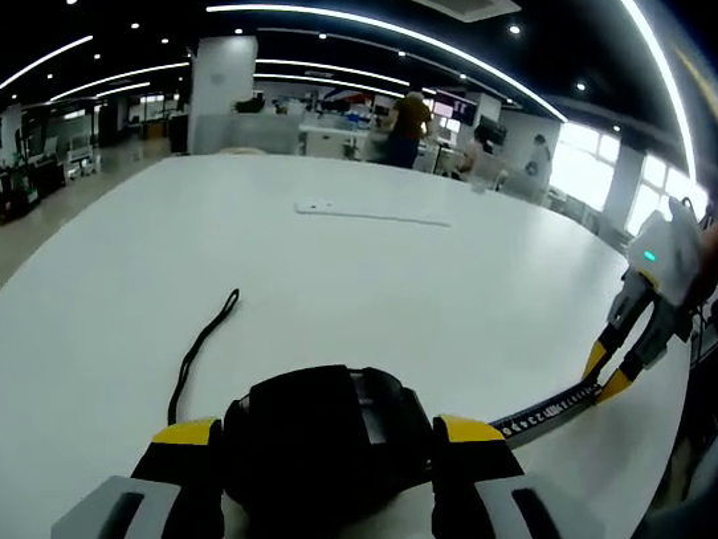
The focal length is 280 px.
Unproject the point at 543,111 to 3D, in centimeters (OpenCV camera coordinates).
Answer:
(419.6, -357.3, 457.1)

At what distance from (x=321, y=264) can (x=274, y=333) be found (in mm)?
119

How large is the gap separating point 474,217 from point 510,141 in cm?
656.3

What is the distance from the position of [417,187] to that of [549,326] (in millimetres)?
597

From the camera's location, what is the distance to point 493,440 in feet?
0.246

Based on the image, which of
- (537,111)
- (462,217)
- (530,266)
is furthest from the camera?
(537,111)

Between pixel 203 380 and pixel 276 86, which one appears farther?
pixel 276 86

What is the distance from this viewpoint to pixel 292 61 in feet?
15.362

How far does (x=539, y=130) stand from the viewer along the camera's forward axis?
482.5cm

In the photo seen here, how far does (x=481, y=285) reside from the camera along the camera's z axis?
1.146 ft

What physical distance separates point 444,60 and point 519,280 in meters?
5.933

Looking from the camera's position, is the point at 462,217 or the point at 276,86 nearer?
the point at 462,217

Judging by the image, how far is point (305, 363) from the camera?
0.628 feet

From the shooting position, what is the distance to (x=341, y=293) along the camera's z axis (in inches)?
10.80

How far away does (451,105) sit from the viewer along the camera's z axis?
3273 millimetres

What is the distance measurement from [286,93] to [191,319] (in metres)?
6.457

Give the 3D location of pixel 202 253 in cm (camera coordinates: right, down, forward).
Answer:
(-18.1, -2.0, 29.0)

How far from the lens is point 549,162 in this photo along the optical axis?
10.787 ft

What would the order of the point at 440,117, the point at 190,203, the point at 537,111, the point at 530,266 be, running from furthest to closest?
the point at 537,111 > the point at 440,117 > the point at 530,266 > the point at 190,203

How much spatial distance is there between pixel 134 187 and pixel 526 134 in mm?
7049

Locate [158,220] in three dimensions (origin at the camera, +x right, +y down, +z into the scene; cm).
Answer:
(-30.1, -7.9, 34.4)

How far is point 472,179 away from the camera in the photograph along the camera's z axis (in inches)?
96.34

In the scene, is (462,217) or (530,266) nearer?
(530,266)
